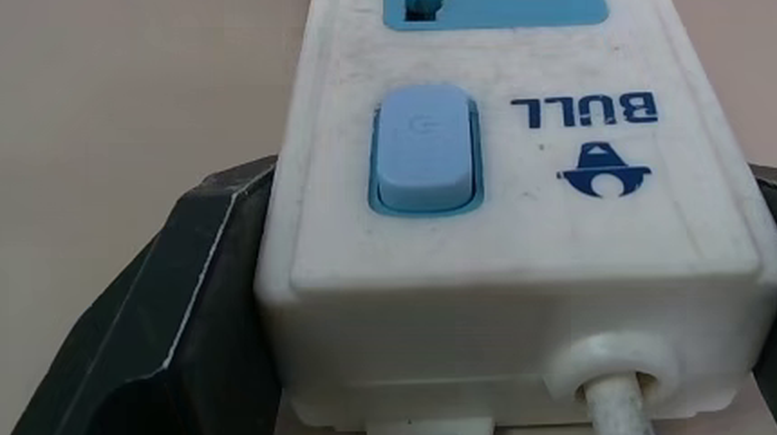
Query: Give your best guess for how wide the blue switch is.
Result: About 11 mm, judging by the image.
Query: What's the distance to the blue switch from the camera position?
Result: Around 77 mm.
